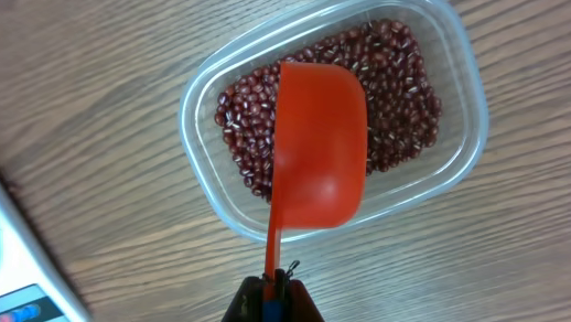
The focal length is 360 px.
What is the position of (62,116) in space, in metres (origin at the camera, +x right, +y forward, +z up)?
(-0.174, 0.276, 0.035)

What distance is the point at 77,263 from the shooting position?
0.31 m

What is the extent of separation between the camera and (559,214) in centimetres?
27.0

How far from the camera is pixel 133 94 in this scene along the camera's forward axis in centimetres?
26.8

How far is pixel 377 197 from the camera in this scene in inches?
8.31

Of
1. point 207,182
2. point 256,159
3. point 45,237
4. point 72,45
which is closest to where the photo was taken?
point 207,182

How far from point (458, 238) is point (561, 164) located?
0.296 feet

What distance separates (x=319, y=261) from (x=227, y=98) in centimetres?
15.4

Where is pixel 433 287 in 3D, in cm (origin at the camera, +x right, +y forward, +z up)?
(12.2, 29.4, -10.4)

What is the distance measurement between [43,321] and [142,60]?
0.25m

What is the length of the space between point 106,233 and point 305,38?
0.764 feet

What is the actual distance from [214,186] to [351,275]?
15.3 centimetres

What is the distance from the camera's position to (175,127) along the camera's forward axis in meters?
0.27

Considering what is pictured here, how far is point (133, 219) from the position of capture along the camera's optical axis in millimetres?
296

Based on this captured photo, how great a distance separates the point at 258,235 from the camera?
208 mm

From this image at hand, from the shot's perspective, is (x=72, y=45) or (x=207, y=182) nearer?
(x=207, y=182)

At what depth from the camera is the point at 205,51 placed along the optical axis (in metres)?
0.26

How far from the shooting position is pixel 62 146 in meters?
0.28

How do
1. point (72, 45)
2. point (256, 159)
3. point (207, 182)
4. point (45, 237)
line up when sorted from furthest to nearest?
1. point (45, 237)
2. point (72, 45)
3. point (256, 159)
4. point (207, 182)

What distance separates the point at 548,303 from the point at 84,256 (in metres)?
0.39

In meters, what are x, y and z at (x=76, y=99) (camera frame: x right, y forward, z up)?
(-0.160, 0.272, 0.047)

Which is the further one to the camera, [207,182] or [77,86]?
[77,86]
